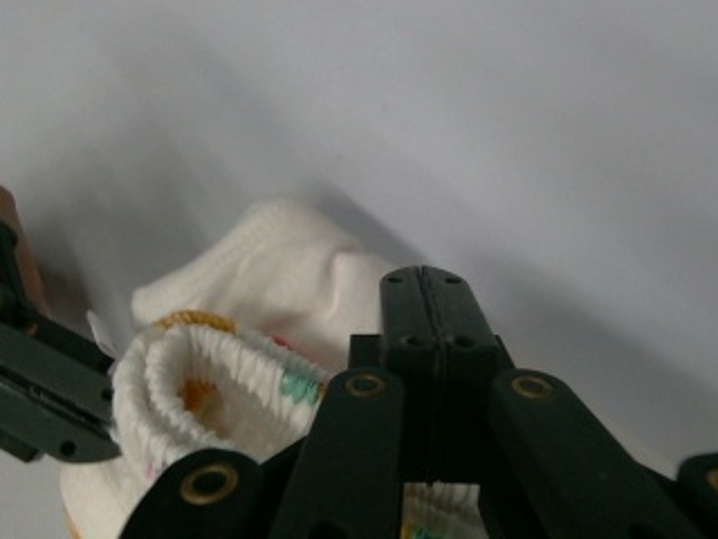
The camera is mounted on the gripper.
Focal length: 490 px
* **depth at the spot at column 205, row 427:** 3.3 inches
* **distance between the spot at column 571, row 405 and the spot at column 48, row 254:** 8.6 inches
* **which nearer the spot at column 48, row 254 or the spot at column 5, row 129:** the spot at column 48, row 254
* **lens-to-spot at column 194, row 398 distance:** 3.7 inches
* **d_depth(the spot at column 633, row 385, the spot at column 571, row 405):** 1.8 inches
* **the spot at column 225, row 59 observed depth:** 7.7 inches
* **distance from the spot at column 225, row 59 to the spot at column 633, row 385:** 7.1 inches
